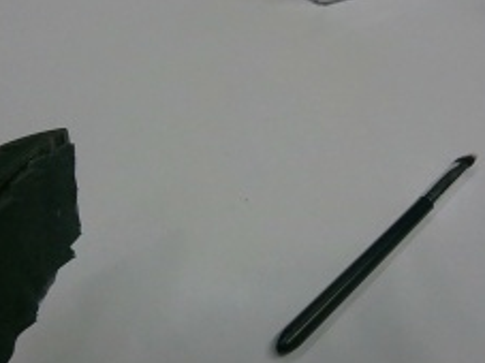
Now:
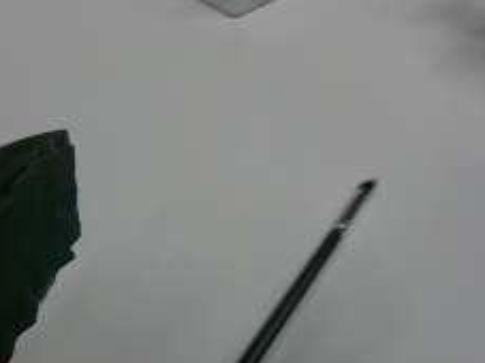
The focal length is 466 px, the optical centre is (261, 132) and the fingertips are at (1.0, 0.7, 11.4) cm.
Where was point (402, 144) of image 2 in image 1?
out of view
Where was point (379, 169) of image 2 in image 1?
[477, 148]
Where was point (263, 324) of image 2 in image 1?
[330, 282]
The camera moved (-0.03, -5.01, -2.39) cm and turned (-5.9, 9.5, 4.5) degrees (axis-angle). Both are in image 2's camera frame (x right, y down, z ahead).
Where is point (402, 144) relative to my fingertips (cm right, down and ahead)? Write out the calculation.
Same point in image 1: out of view, so can't triangulate
Depth ≈ 32.6 cm
Right of the camera = (x - centre x) × depth / focal length = (402 - 261) × 32.6 / 466 = 9.9 cm
Down from the camera = (y - centre y) × depth / focal length = (144 - 132) × 32.6 / 466 = 0.8 cm
From the fingertips = (right, down, depth) - fingertips = (9.9, 0.8, 32.6) - (1.0, 0.7, 11.4) = (8.9, 0.1, 21.2) cm
If I closed now, would that point be between the fingertips? no
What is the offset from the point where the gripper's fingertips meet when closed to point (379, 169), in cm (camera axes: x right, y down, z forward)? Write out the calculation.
Same point in image 1: (477, 148)
Lens distortion: small
Corrected for the turn = (477, 148) rotated by (5.9, -9.5, -4.5) degrees = (388, 87)
Disparity in y = 87 - 169 = -82 px
Pixels from centre = 87 - 132 = -45 px
Depth = (focal length × move down - pixels from centre × move ahead) / disparity = (466 × (-5.01) - (-45) × (-2.39)) / (-82) = (-2334.66 - 107.55) / (-82) = -2442.21 / (-82) = 29.8 cm
Right of the camera = (x - centre x) × depth / focal length = (379 - 261) × 29.8 / 466 = 7.5 cm
Down from the camera = (y - centre y) × depth / focal length = (169 - 132) × 29.8 / 466 = 2.4 cm
From the fingertips = (right, down, depth) - fingertips = (7.5, 2.4, 29.8) - (1.0, 0.7, 11.4) = (6.5, 1.7, 18.4) cm
If I closed now, would that point be between the fingertips? no
